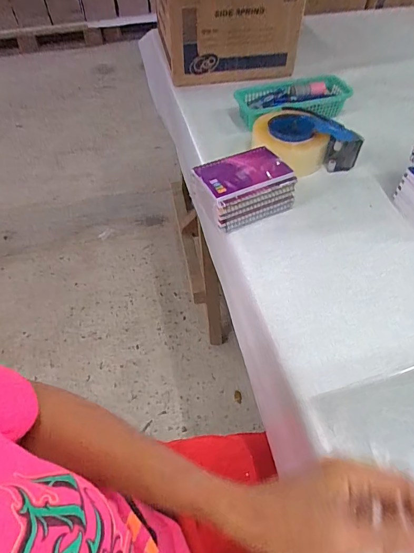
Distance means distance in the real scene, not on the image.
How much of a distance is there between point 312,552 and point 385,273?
1.154 ft

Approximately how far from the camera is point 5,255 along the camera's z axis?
1470 mm

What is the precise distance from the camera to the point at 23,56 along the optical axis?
1815 mm

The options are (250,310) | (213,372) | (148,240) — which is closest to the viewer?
(250,310)

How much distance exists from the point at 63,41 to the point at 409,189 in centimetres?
175.7

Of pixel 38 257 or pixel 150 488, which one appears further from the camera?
pixel 38 257

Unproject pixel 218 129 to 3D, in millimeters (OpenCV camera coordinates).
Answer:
(26, -332, 833)

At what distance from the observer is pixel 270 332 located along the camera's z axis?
0.444 m

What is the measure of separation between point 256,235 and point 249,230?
0.041 ft

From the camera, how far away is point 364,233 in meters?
0.535

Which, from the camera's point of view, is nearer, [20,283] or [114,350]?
[114,350]

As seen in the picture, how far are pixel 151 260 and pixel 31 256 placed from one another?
18.76 inches

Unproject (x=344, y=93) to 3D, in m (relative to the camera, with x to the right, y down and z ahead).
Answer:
(0.248, -0.328, 0.664)

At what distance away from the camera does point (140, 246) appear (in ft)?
4.903

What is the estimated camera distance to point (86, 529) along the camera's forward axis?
0.702 feet

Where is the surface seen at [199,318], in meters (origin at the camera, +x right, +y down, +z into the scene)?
(-0.027, 0.148, 1.305)

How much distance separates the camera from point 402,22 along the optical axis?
2.957 ft

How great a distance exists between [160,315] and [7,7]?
1.748 meters

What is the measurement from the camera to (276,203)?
539 millimetres

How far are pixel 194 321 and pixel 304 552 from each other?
1074mm

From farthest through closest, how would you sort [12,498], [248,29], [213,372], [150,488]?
[213,372]
[248,29]
[150,488]
[12,498]

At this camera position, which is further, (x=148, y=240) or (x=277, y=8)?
(x=148, y=240)

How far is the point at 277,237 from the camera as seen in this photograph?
0.531 meters
